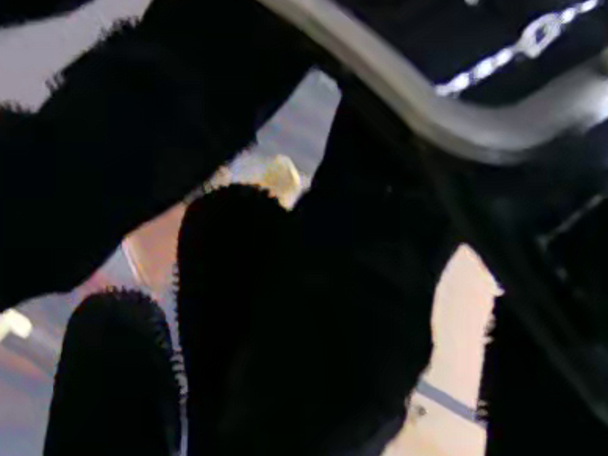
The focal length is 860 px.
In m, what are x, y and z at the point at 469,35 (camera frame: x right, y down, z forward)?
(0.018, -0.020, 0.098)

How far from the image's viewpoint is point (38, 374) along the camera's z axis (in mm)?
467

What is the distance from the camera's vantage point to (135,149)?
9.9 centimetres

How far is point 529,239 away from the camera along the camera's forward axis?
0.093 meters

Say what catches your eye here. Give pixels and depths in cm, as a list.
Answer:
- buckle (486, 2): 10.0 cm

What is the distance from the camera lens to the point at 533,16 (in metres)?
0.100

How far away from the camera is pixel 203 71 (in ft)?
0.346

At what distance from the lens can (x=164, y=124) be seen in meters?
0.101

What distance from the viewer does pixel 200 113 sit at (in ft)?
0.343

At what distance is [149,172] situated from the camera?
100 millimetres

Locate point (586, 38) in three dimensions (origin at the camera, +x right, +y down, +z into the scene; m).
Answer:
(0.030, -0.020, 0.099)
